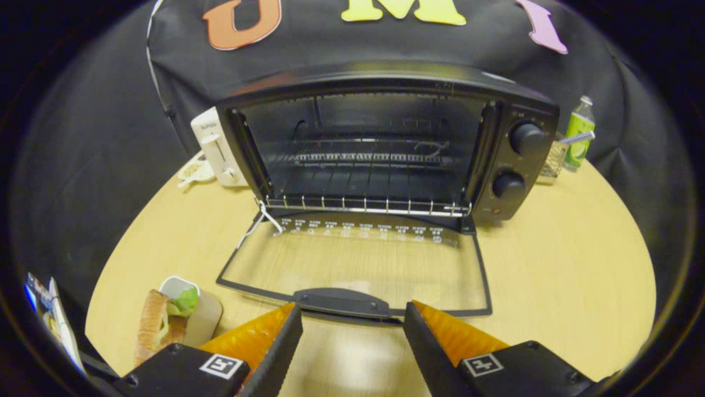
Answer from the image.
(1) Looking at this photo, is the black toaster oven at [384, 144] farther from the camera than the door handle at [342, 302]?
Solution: Yes
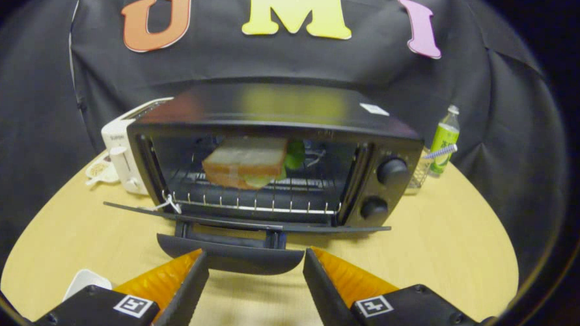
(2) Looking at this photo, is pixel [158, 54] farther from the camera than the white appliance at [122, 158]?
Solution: Yes
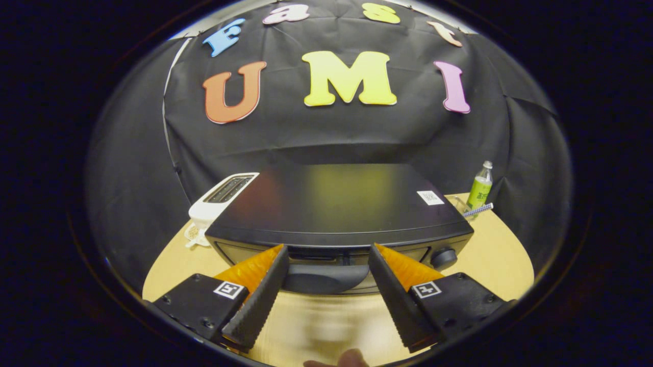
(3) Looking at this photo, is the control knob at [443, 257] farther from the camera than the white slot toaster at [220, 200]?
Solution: No
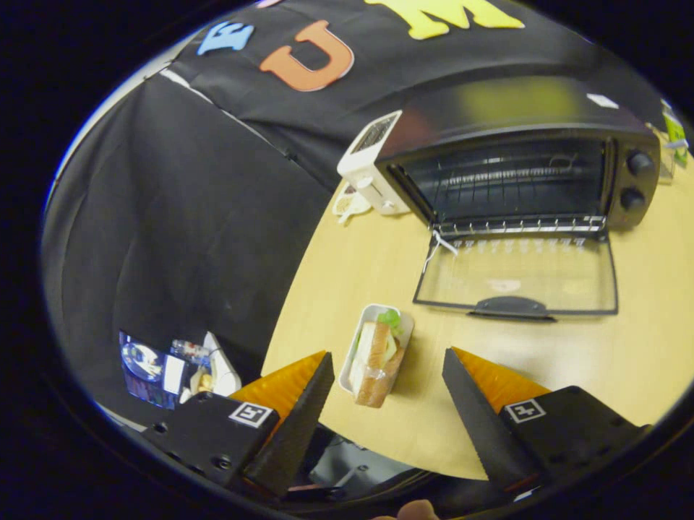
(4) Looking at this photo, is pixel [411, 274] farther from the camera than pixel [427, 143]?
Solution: Yes
